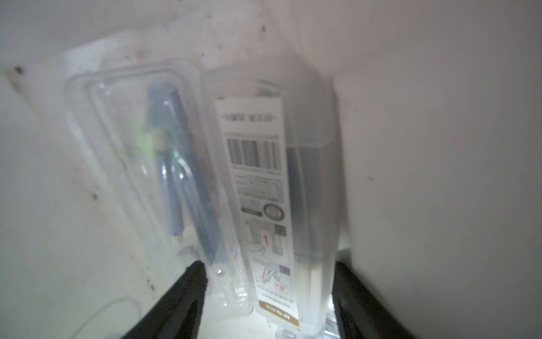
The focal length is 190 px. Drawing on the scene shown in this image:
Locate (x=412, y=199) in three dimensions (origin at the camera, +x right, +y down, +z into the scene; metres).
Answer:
(0.043, 0.009, 0.057)

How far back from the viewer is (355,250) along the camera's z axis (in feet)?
0.279

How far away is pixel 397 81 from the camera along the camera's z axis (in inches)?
1.90

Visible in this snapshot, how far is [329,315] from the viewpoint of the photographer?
10.6 cm

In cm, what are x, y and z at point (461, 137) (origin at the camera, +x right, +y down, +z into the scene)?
(4.3, -0.6, 4.3)

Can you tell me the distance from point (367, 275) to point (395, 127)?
65 mm

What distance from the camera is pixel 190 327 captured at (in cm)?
8.1

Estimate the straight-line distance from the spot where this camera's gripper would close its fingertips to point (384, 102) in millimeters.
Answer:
86

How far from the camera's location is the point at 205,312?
0.147 m

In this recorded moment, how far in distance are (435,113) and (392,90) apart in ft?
0.036

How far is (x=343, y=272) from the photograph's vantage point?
0.085 m

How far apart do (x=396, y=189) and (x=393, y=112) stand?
0.023 meters

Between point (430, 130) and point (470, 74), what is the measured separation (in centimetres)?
1.3

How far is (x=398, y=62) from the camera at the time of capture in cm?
4.7

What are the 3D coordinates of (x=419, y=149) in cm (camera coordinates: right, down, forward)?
(4.0, -0.4, 5.0)

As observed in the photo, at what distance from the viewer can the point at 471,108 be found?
0.040 metres

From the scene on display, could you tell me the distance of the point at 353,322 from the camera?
0.259 ft

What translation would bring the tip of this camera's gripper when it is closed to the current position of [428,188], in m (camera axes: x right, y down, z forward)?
(0.043, -0.045, -0.043)

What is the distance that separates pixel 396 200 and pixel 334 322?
3.35 inches
